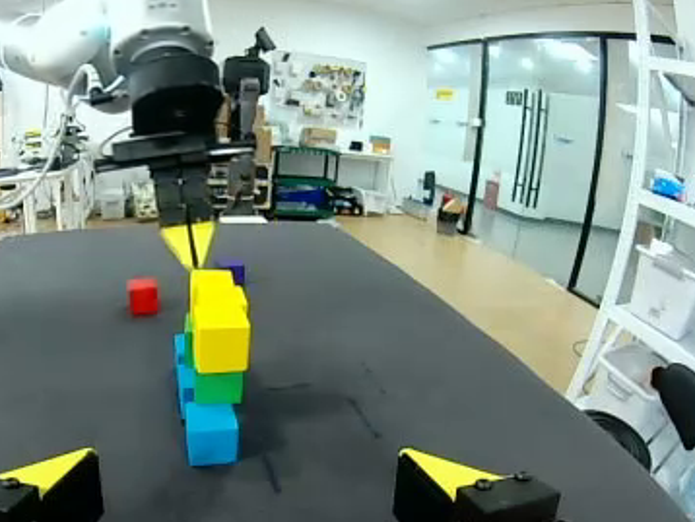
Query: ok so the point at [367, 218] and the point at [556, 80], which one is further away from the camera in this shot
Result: point at [367, 218]
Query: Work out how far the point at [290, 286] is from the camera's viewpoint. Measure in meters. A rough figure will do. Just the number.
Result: 0.5
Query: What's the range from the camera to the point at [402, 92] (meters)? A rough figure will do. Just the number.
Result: 4.8
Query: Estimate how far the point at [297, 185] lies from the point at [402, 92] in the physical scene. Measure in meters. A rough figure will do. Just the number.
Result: 1.9
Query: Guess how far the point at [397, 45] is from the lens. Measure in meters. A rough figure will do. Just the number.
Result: 4.6
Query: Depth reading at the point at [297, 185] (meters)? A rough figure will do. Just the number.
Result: 4.2
